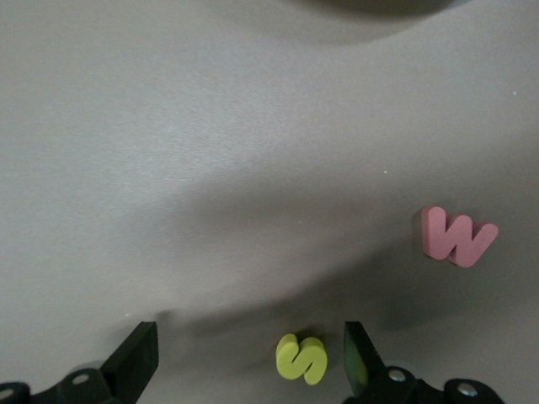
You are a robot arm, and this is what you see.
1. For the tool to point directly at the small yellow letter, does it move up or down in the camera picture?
down
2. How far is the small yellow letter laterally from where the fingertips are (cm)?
right 2.7
